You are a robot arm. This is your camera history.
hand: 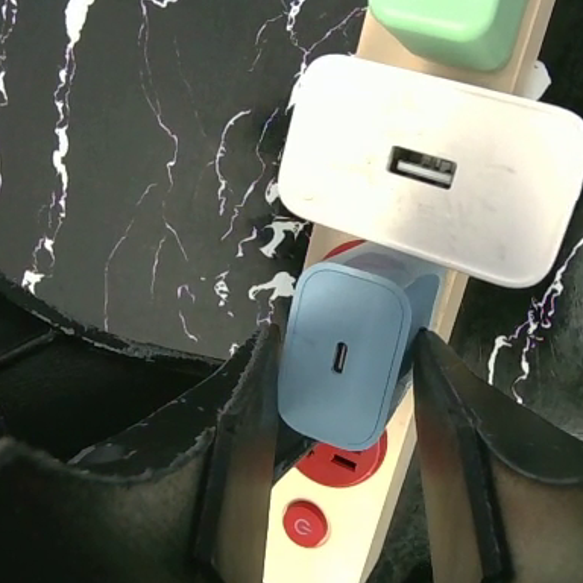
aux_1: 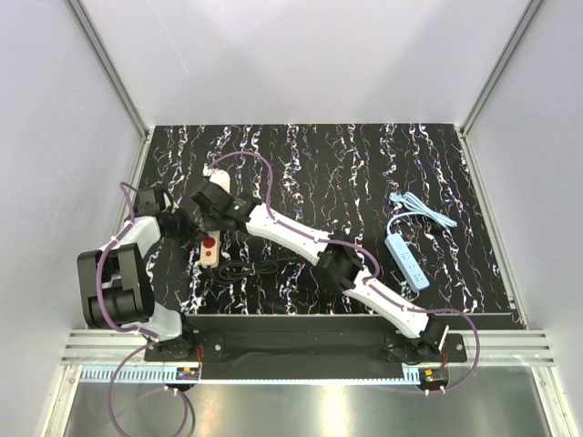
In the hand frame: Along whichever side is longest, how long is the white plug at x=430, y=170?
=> around 2.1 inches
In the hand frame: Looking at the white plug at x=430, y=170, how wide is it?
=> around 1.2 inches
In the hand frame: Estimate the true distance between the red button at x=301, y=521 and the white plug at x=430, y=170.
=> around 5.4 inches
